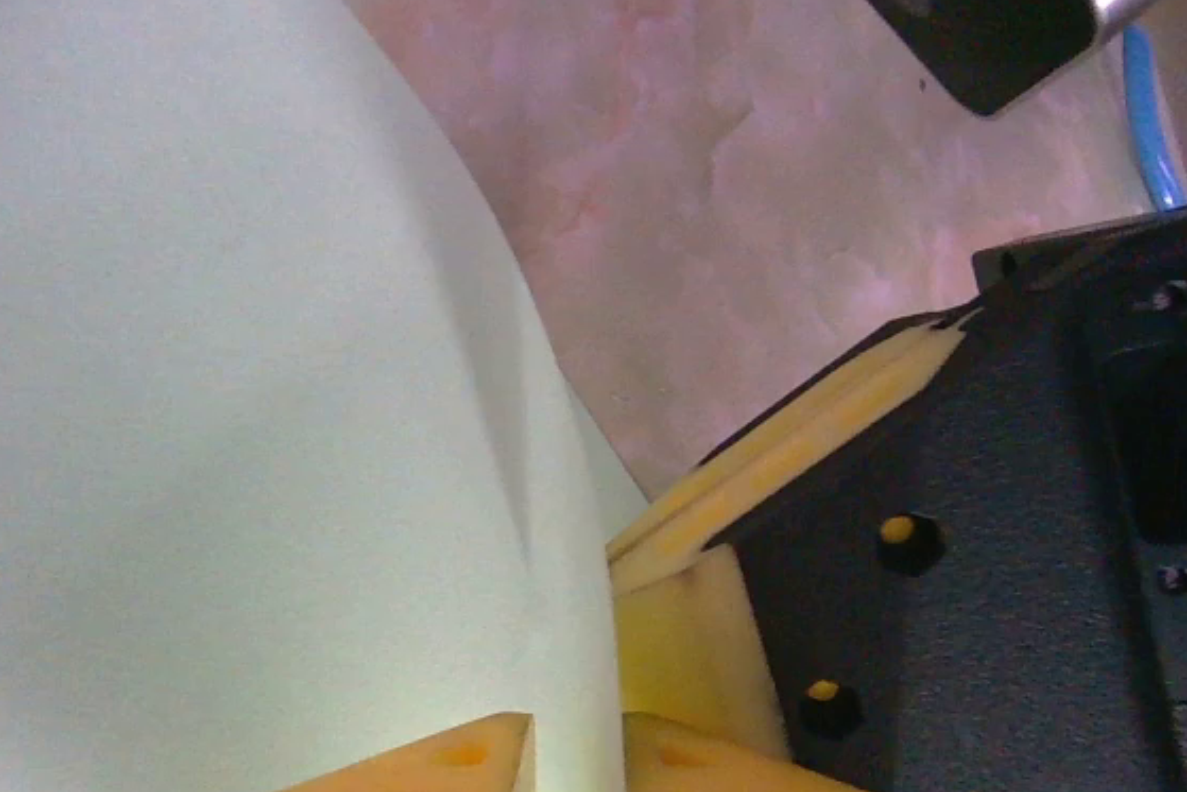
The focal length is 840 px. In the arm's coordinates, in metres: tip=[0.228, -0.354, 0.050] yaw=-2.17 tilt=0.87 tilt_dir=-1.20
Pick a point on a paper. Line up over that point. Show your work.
Paper: at (238, 521)
Going straight down, the gripper lands at: (572, 701)
Error right in the picture ≈ -0.030 m
Error up in the picture ≈ 0.021 m
Picture right, in the arm's axes = (cos(yaw), sin(yaw)) = (cos(-2.17), sin(-2.17)) = (-0.564, -0.826)
Picture up, in the arm's axes = (-sin(yaw), cos(yaw)) = (0.826, -0.564)
Move = error right × picture right + error up × picture up = -0.030 × (-0.564, -0.826) + 0.021 × (0.826, -0.564) = (0.034, 0.013) m
Target = tip + move = (0.228, -0.354) + (0.034, 0.013) = (0.262, -0.341) m
Distance to move = √(0.034² + 0.013²) = 0.036 m
Lined up before moving (within 0.02 m)? 0.036 ≥ 0.02, so no
